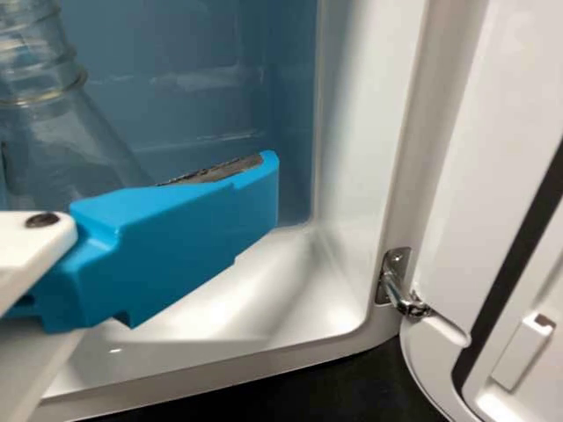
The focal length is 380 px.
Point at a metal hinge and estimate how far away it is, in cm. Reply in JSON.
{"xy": [407, 303], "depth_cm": 15.8}
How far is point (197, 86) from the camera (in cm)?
31.8
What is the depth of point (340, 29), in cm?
16.1
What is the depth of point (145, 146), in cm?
34.0
